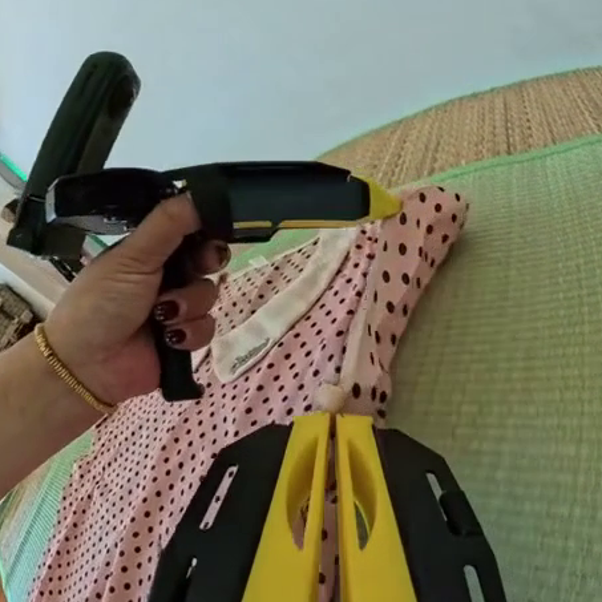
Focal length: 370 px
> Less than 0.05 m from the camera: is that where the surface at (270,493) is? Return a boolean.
false
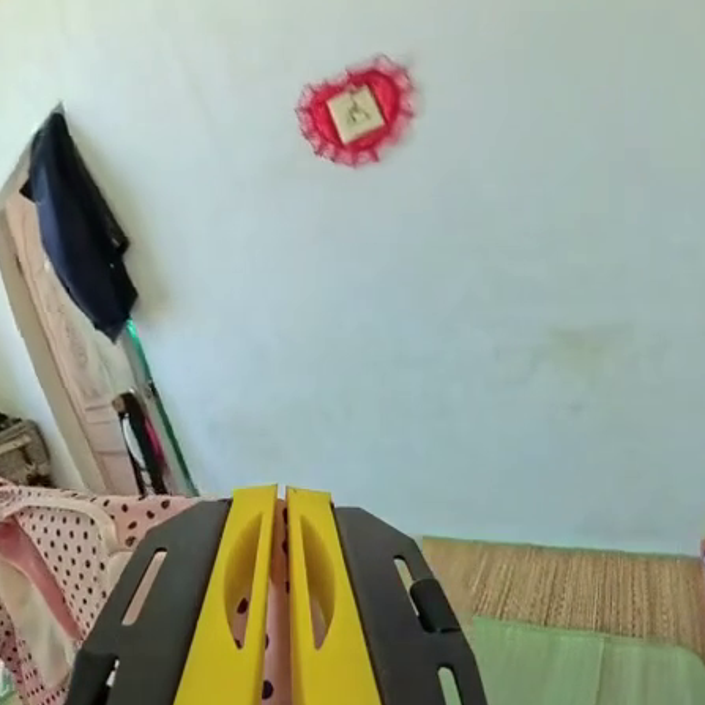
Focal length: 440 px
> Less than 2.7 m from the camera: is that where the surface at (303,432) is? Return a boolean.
true
